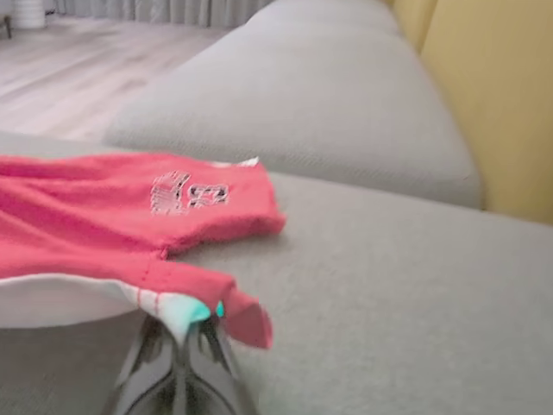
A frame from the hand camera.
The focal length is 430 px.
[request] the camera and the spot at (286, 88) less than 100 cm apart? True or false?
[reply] true
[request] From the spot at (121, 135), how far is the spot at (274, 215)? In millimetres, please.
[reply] They're about 384 mm apart.
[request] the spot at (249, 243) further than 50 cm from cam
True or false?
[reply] false
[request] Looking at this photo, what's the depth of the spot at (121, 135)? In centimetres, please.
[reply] Somewhere near 63.4 cm.
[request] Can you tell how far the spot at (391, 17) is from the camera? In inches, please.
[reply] 75.9 in, roughly.
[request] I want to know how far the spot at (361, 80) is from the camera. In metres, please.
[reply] Maybe 0.913 m.
